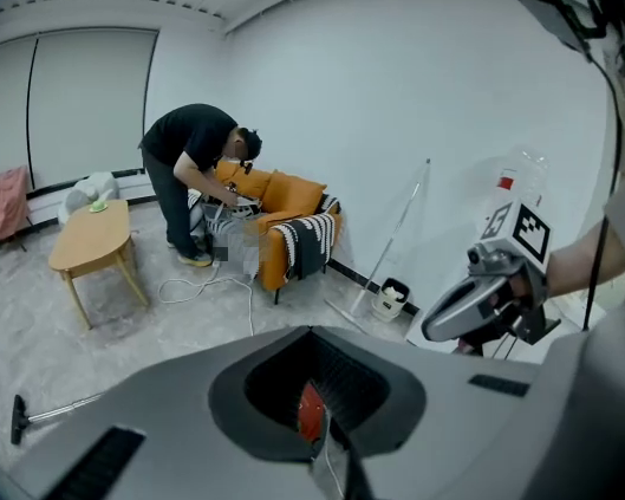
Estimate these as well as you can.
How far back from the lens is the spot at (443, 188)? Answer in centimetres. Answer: about 93.4 centimetres
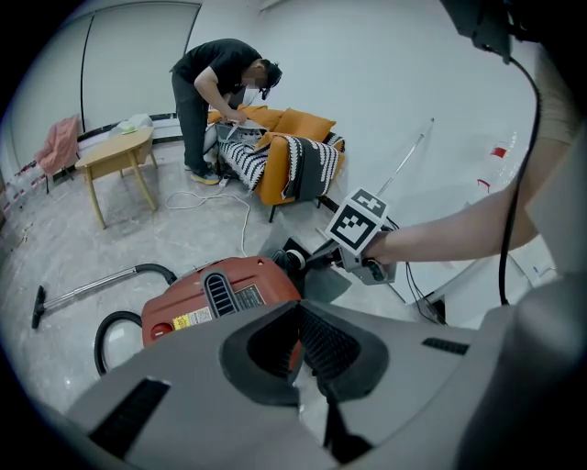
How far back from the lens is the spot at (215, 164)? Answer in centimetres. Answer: about 123.1 centimetres
